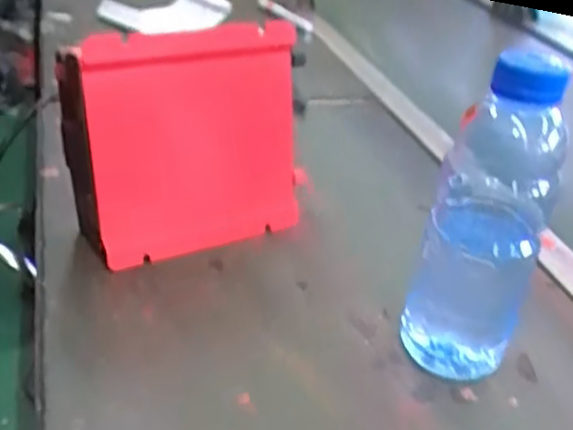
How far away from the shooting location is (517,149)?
0.391 meters

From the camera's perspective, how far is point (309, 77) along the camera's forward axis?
1064mm

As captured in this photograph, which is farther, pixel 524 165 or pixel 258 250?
pixel 258 250

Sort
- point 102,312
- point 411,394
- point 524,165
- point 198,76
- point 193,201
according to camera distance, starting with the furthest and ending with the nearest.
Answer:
1. point 193,201
2. point 198,76
3. point 102,312
4. point 411,394
5. point 524,165

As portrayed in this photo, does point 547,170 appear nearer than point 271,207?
Yes

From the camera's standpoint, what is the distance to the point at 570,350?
49.2cm

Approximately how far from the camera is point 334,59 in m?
1.079

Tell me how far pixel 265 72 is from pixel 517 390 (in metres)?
0.326

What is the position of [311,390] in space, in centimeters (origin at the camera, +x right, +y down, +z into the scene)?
(1.5, 11.0, 43.8)

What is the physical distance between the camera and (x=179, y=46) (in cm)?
49.5

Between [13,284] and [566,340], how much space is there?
121.5 centimetres

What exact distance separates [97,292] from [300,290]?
150mm

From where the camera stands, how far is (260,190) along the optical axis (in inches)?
32.89

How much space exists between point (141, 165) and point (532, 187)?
1.373ft

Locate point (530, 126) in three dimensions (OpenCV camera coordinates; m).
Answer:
(0.136, -0.050, 0.389)

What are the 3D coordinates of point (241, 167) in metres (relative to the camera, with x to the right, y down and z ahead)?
(-0.049, -0.053, 0.772)

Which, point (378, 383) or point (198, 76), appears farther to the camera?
point (198, 76)

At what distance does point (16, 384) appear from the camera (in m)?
1.315

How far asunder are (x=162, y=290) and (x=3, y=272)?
1062mm

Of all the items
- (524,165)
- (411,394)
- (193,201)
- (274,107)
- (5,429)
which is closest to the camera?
(524,165)

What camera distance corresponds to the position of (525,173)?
0.393 metres

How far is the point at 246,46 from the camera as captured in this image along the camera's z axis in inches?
21.36

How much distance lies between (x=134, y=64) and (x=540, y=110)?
0.270 m
